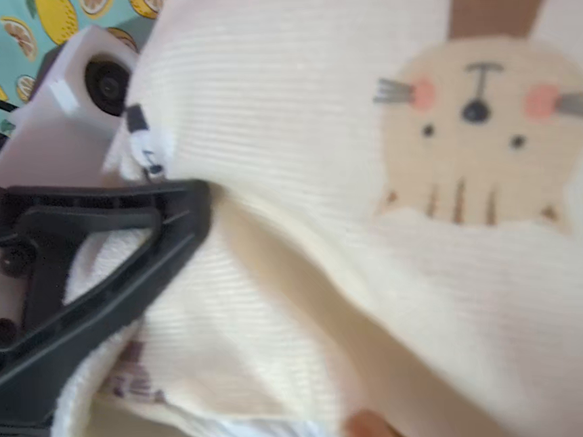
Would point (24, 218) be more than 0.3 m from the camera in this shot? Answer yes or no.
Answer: no
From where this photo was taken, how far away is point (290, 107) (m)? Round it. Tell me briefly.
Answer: Close to 0.09 m.
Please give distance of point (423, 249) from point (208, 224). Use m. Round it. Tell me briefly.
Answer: Around 0.05 m, point to point.
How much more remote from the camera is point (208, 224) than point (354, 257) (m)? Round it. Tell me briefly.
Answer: 0.02 m farther.
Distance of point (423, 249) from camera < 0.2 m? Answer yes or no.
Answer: yes
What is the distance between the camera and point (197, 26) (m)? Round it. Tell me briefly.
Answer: Roughly 0.11 m from the viewpoint.
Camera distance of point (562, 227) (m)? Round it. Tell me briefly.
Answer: That's 0.07 m.
